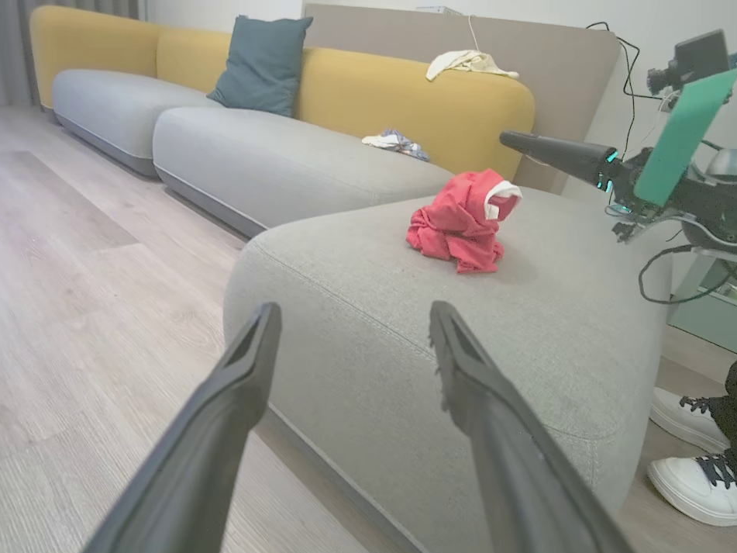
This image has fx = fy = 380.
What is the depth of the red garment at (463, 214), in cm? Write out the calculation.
Real size ≈ 12.4 cm
Endpoints: (450, 258), (476, 173)
Size in pixels = √((476 - 450)² + (258 - 173)²) = 89 px
Distance from the camera = focal length × real size / size in pixels = 380 × 12.4 / 89 = 52.9 cm
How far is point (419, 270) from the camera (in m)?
0.49
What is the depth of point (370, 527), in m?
0.55
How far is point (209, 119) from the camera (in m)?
1.38
